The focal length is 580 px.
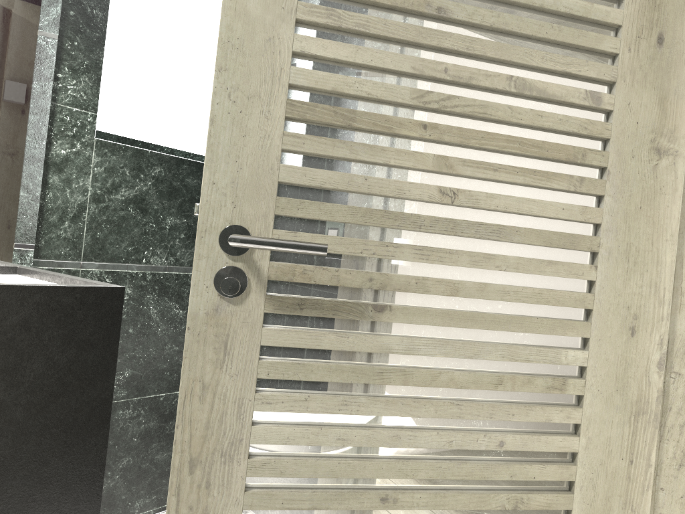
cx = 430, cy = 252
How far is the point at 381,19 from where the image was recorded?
3.97 ft

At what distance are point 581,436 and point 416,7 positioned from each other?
101cm

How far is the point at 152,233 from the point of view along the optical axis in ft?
7.92

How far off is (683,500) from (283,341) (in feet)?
3.31

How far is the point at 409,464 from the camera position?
124 centimetres

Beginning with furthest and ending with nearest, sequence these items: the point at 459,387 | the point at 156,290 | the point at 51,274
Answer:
the point at 156,290
the point at 51,274
the point at 459,387

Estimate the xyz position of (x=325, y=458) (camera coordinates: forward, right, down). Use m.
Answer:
(1.21, -0.22, 0.43)

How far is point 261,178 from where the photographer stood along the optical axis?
1158mm

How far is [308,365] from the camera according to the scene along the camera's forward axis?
1186mm

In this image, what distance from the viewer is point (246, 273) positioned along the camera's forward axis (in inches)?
45.4

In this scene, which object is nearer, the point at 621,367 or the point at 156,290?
the point at 621,367

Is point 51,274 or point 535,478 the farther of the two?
point 51,274

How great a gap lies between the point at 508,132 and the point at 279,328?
25.6 inches

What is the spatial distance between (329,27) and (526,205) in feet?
1.84

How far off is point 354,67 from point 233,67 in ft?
0.79

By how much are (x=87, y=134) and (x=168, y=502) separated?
1.58 meters

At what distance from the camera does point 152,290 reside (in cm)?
243

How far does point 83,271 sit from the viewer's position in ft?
7.19

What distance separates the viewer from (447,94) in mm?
1247

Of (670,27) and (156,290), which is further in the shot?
(156,290)

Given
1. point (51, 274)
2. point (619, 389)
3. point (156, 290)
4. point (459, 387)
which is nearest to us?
point (459, 387)

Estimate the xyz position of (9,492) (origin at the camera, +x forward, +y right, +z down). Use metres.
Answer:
(1.49, -1.07, 0.61)

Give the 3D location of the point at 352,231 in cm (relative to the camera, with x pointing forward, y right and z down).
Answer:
(122, -16, -4)
